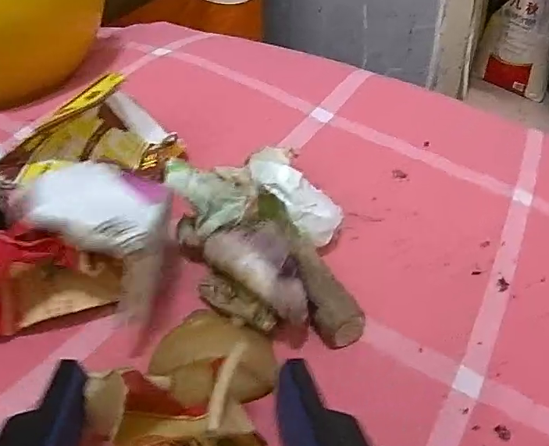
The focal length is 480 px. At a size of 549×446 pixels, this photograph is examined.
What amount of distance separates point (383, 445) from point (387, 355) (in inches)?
1.16

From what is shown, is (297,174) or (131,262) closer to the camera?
(131,262)

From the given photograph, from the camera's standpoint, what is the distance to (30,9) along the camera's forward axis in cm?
19.3

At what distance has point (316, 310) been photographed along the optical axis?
5.49 inches

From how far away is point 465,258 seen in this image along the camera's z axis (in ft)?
0.559

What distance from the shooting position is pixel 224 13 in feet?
1.532

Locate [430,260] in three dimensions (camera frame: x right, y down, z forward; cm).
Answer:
(5.8, 1.3, 16.9)

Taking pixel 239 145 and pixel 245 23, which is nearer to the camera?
pixel 239 145

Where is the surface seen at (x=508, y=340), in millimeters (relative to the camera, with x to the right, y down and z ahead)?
(79, 36, 143)

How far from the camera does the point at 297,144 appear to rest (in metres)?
0.217

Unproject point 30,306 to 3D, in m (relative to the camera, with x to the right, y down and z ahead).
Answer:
(-0.073, 0.025, 0.130)

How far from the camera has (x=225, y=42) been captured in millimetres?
290

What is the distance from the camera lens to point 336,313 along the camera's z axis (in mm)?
137

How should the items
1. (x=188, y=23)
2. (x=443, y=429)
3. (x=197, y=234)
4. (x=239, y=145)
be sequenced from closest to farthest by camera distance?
(x=443, y=429)
(x=197, y=234)
(x=239, y=145)
(x=188, y=23)

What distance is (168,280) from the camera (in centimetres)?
15.6

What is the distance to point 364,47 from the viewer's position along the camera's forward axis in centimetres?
63.7

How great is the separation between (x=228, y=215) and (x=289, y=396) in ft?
0.199

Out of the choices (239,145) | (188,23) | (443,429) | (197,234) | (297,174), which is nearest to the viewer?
(443,429)

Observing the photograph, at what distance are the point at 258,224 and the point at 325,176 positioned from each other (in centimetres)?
6.5

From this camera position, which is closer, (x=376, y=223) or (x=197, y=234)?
(x=197, y=234)

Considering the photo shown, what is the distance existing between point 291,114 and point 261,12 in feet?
1.035

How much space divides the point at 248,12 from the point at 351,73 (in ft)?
0.865

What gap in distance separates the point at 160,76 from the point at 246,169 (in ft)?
0.373
